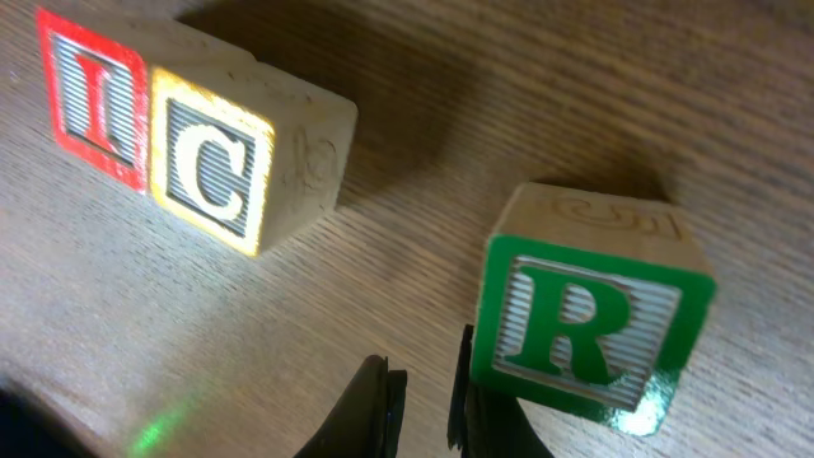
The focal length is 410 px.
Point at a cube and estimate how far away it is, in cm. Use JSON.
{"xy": [252, 135], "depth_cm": 7.3}
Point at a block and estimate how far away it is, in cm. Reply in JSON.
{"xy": [598, 288], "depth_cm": 6.1}
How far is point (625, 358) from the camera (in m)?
0.06
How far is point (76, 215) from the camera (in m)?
0.16
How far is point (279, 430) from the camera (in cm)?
15.9
